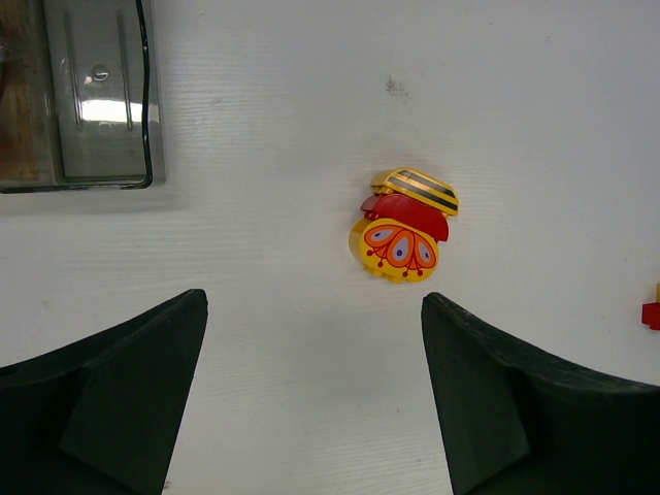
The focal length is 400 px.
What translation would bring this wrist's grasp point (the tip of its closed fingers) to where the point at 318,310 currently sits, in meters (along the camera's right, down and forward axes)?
(-0.001, 0.028, 0.169)

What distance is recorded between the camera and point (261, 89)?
289mm

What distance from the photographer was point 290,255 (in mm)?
308

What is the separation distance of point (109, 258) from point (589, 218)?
0.40m

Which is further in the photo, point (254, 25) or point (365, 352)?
point (365, 352)

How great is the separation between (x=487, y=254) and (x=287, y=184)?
179 millimetres

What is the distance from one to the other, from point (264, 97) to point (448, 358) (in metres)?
0.24

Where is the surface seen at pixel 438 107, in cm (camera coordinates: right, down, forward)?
(8.9, -11.5, 31.7)

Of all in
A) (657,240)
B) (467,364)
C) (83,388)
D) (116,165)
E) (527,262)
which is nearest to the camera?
(83,388)

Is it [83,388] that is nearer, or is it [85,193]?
[83,388]

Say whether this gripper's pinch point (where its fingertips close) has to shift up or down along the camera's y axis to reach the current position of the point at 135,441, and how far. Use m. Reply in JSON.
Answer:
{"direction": "down", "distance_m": 0.028}

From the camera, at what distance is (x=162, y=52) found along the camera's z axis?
0.27 meters

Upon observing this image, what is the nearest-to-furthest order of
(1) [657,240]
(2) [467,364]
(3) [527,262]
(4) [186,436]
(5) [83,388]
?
1. (5) [83,388]
2. (2) [467,364]
3. (4) [186,436]
4. (3) [527,262]
5. (1) [657,240]

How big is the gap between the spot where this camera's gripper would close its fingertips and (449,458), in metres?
0.07

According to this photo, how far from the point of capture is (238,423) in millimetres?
317

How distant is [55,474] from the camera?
72 millimetres

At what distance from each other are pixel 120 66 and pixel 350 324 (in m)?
0.25

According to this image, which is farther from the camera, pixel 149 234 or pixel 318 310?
pixel 318 310

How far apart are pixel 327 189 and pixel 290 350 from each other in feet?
0.42

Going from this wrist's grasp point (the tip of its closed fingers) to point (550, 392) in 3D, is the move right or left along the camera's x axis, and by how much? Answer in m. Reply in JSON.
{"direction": "right", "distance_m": 0.041}

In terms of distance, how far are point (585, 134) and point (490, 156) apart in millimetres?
94

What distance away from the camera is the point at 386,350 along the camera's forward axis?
1.096ft

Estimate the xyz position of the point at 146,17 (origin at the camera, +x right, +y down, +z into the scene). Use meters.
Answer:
(-0.120, -0.159, 0.267)

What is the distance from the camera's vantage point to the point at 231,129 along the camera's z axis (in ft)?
0.94

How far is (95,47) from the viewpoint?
0.859 feet

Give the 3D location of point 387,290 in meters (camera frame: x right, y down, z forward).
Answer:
(0.050, 0.030, 0.328)

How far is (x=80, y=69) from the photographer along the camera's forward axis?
0.26 m
